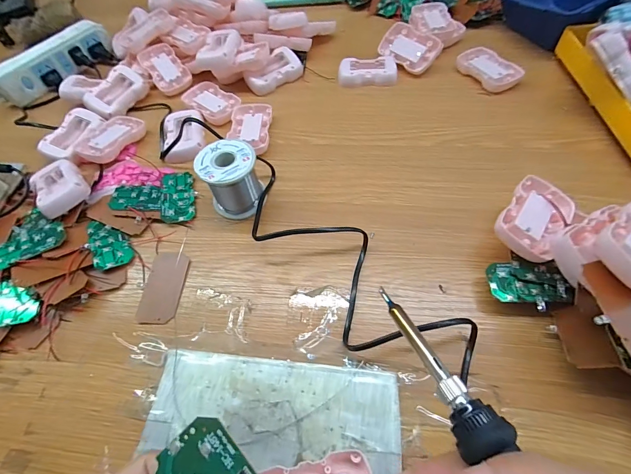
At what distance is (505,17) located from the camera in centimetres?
51.9

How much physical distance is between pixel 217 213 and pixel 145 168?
0.127 meters

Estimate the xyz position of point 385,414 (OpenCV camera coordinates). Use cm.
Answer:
(5.4, 13.8, 24.5)

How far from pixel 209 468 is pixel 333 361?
13.7cm

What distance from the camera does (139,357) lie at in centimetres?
28.5

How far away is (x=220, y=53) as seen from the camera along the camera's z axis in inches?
17.54

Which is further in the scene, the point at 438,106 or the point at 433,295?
the point at 438,106

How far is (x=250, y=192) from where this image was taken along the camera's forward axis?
0.350 metres

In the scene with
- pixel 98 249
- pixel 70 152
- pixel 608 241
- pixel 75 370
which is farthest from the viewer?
pixel 70 152

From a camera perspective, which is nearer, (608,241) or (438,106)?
(608,241)

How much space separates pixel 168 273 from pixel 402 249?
244mm

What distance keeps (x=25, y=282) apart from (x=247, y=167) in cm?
24.9

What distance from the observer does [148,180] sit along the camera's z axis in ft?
1.286

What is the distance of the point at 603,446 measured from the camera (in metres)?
0.232

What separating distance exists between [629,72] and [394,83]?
0.261 metres

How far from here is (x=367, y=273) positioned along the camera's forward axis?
314 millimetres

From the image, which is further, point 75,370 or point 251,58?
point 251,58

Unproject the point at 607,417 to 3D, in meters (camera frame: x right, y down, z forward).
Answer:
(0.223, 0.138, 0.241)

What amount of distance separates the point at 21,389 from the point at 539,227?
489 millimetres

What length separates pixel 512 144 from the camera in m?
0.388

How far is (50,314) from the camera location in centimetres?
31.0

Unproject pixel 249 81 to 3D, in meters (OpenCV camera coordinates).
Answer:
(-0.100, -0.235, 0.477)

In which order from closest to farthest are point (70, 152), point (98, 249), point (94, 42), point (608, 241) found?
point (608, 241) < point (98, 249) < point (70, 152) < point (94, 42)
